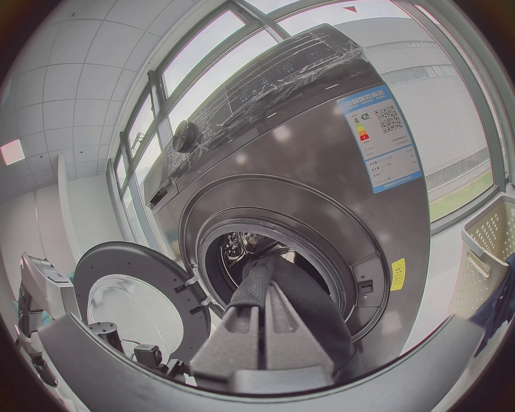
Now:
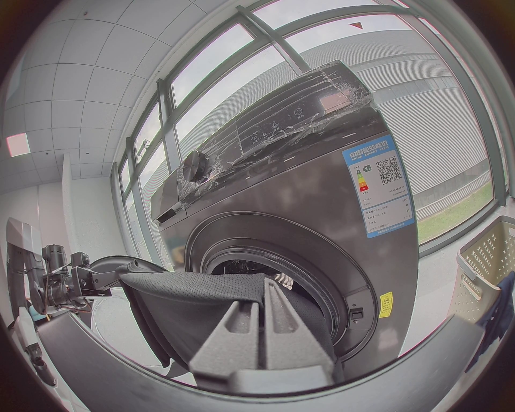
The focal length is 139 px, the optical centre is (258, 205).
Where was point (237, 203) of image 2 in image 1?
[229, 168]
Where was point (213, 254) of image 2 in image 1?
[207, 230]
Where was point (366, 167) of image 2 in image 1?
[364, 115]
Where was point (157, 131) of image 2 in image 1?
[150, 123]
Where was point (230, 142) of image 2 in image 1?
[219, 105]
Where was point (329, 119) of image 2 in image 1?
[320, 70]
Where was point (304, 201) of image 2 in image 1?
[300, 155]
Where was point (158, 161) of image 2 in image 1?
[153, 155]
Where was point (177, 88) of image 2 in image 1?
[168, 79]
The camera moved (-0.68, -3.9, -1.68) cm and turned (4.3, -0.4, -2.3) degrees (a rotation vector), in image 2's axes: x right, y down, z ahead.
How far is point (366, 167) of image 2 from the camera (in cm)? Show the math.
In image 1: (364, 115)
Lens distortion: too large to triangulate
Depth by eye ~ 13.2 cm
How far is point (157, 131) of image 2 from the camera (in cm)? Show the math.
In image 1: (150, 123)
Lens distortion: too large to triangulate
Depth by eye ~ 158.0 cm
